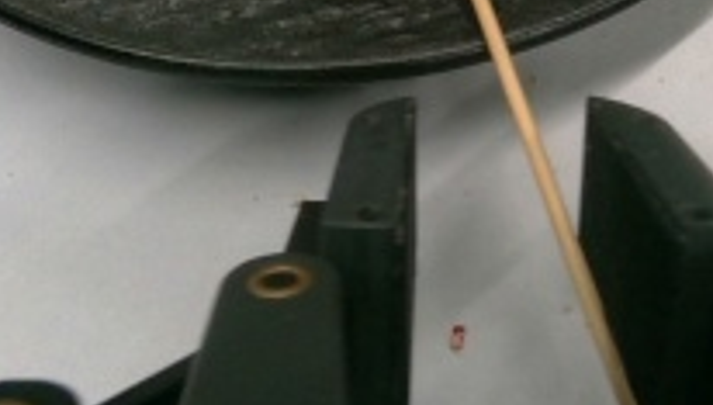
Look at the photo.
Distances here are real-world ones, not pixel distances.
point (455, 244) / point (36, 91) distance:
8 cm
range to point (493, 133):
13 cm
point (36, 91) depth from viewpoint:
14 cm
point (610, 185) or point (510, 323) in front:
point (610, 185)
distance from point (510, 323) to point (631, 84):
5 cm
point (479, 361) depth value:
12 cm
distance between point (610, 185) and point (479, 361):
5 cm
